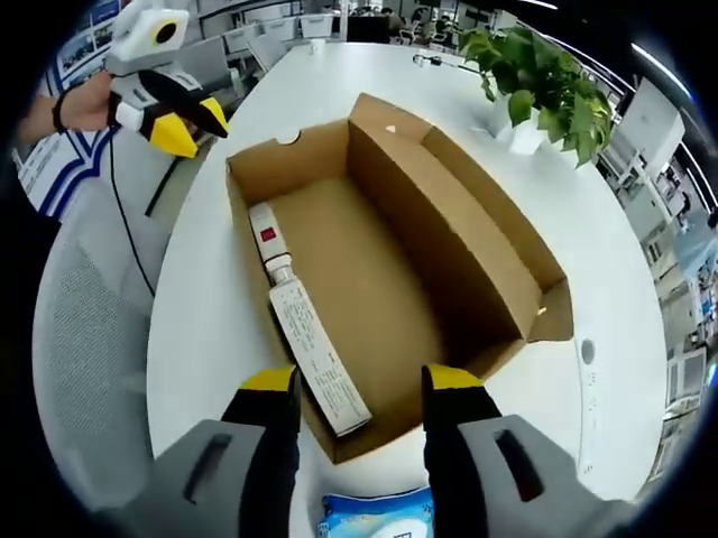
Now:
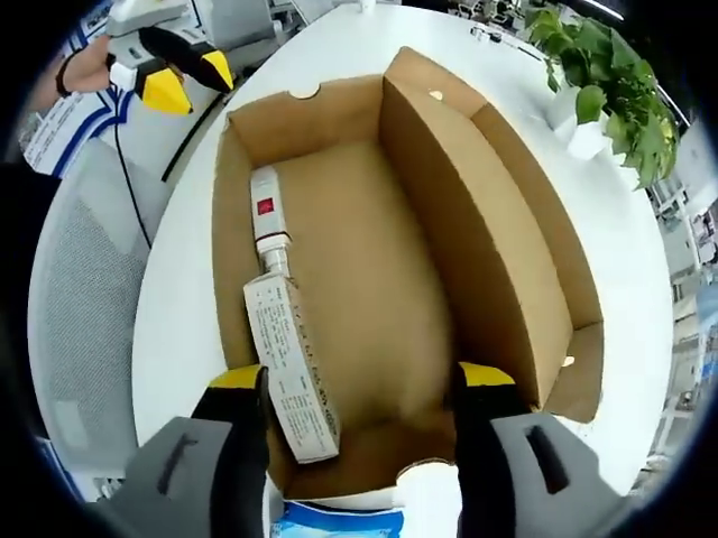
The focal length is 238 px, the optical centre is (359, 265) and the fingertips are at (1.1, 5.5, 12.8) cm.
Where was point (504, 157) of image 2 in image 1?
[453, 169]
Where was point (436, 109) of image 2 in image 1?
[393, 140]
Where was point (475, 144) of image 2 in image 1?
[428, 163]
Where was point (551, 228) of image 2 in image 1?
[504, 219]
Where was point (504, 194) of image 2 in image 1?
[459, 199]
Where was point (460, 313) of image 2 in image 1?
[440, 294]
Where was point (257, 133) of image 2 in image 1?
[252, 175]
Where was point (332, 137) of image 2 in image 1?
[312, 174]
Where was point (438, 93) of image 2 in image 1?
[392, 127]
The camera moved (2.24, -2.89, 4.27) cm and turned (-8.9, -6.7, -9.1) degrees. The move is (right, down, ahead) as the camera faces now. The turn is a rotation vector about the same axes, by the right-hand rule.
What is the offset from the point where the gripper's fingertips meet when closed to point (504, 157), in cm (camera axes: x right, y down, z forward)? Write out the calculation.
Match in image 1: (453, 169)
Lens distortion: too large to triangulate
Estimated depth ≈ 22.1 cm
Right of the camera ≈ 17.0 cm
Down from the camera ≈ -12.7 cm
Offset = (right, down, depth) - fingertips = (17.0, -12.7, 22.1) - (1.1, 5.5, 12.8) = (15.9, -18.2, 9.3) cm
Between the fingers? no
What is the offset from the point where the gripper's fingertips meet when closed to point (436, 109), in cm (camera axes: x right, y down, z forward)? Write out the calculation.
Match in image 1: (393, 140)
Lens distortion: too large to triangulate
Estimated depth ≈ 18.4 cm
Right of the camera ≈ 7.4 cm
Down from the camera ≈ -15.0 cm
Offset = (right, down, depth) - fingertips = (7.4, -15.0, 18.4) - (1.1, 5.5, 12.8) = (6.3, -20.5, 5.6) cm
Between the fingers? no
